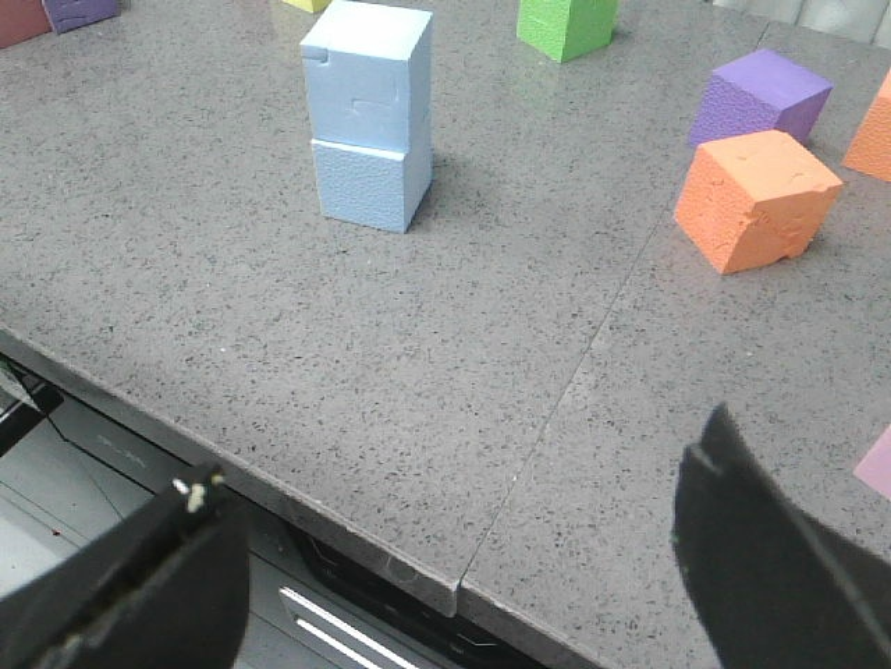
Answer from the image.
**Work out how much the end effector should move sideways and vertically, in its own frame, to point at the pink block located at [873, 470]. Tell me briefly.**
It's 21 cm right and 12 cm down.

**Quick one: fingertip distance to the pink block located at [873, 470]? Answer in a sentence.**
Right now, the pink block located at [873, 470] is 30 cm from the gripper tips.

